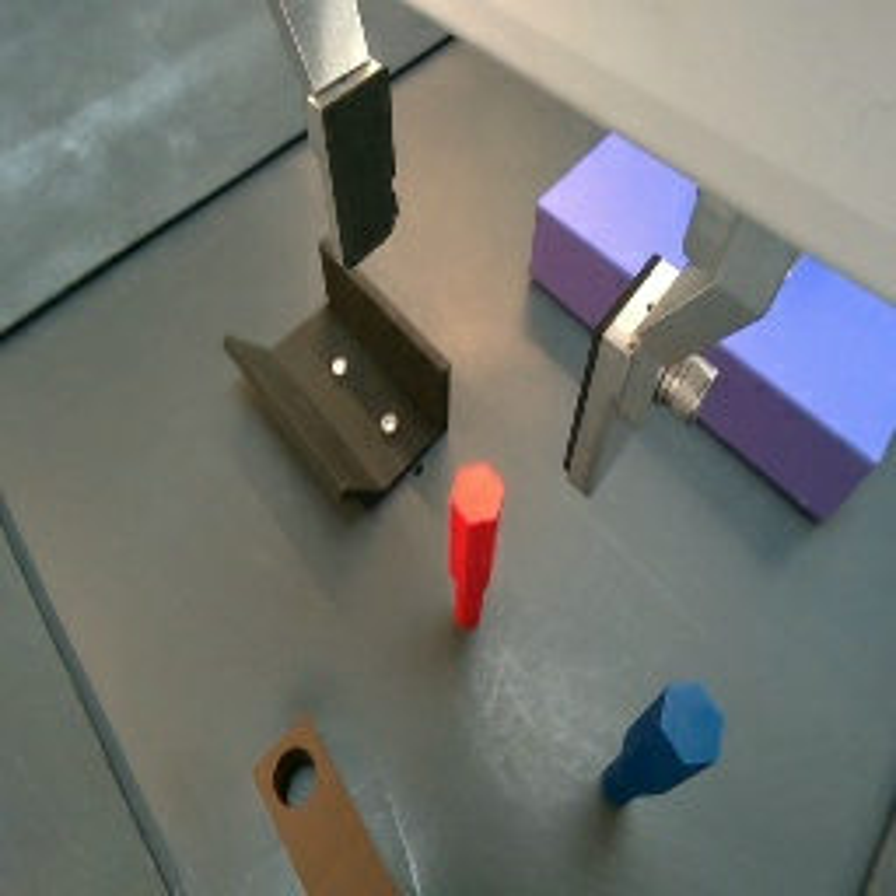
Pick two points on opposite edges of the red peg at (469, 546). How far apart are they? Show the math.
Real span ≈ 2.0 cm
Opposite edges: (449, 546), (495, 546)
Apparent span = 495 - 449 = 46 px
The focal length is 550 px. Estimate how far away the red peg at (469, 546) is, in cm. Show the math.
Depth = focal length * real span / apparent span = 550 * 2.0 / 46 = 23.9 cm
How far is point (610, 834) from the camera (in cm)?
26.2
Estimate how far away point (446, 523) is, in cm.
33.4
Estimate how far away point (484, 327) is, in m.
0.40
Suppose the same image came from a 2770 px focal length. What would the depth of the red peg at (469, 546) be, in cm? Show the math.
Depth = focal length * real span / apparent span = 2770 * 2.0 / 46 = 120.4 cm
